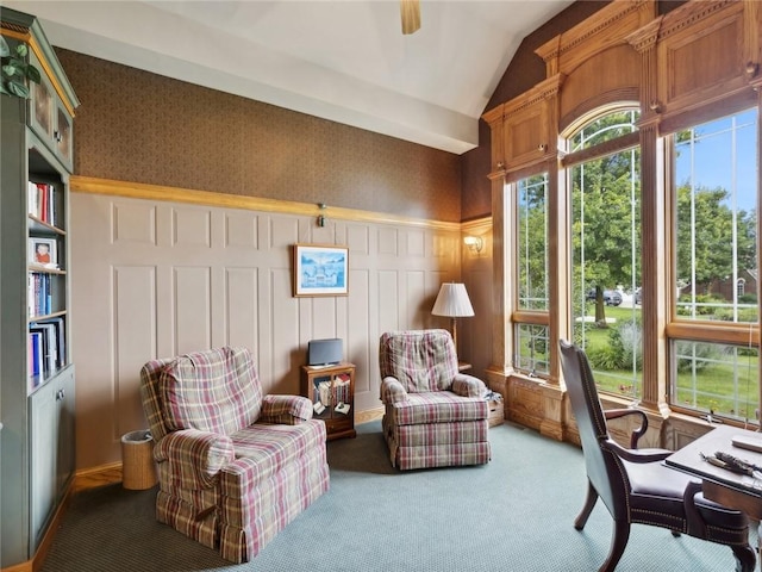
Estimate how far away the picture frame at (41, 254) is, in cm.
235.9
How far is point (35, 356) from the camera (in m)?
2.119
